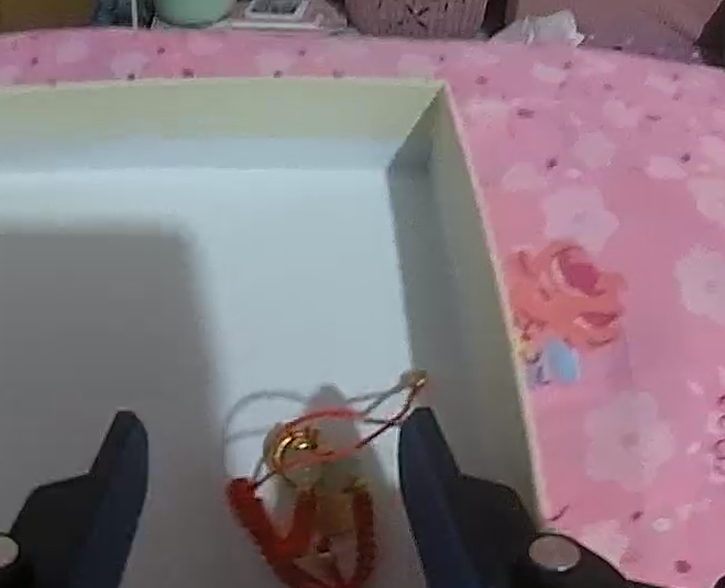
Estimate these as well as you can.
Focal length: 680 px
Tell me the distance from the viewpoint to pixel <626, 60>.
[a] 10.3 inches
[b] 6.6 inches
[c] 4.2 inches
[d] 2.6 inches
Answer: a
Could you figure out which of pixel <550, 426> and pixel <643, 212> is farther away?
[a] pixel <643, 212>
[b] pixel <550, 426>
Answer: a
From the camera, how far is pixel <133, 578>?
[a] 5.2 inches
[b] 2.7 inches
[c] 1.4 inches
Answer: a
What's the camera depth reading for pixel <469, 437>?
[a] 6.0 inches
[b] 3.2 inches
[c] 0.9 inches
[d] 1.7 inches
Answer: a
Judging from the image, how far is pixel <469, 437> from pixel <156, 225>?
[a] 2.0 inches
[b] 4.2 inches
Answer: b
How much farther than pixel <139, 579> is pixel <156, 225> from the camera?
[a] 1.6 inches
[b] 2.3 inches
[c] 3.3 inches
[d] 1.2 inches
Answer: b
